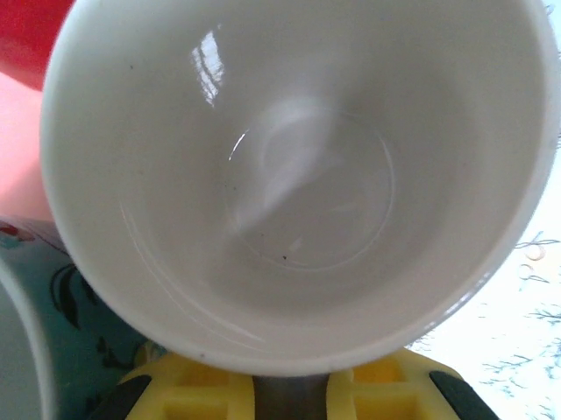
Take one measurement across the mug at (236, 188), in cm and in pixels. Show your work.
Physical size ≈ 8.1 cm
Endpoints: (46, 188), (543, 188)
Size in pixels = 543 - 46 = 497 px
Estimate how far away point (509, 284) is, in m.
0.14
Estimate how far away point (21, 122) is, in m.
0.18
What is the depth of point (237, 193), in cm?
12.1
